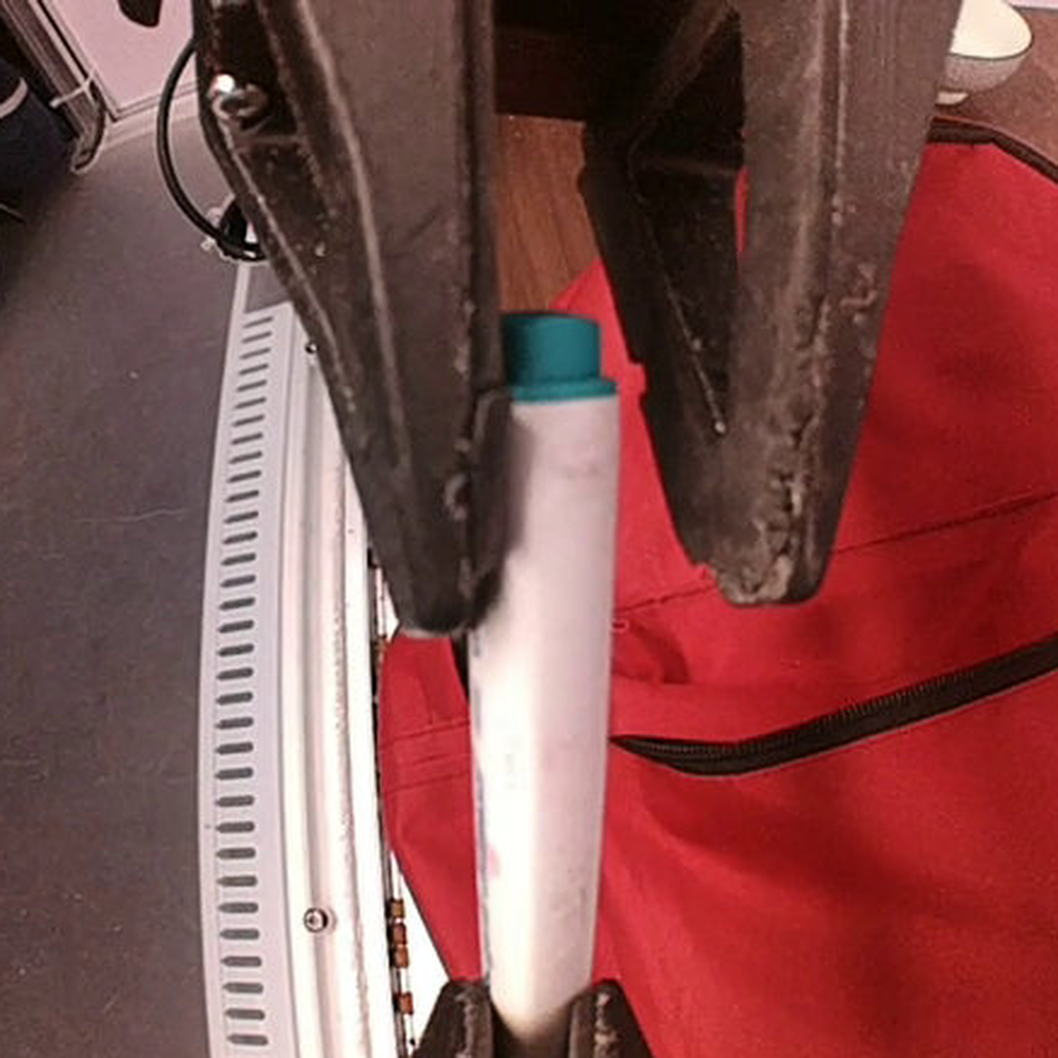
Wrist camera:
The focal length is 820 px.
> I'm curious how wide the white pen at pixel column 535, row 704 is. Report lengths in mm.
12 mm.
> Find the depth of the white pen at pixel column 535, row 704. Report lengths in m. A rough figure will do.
0.07 m.
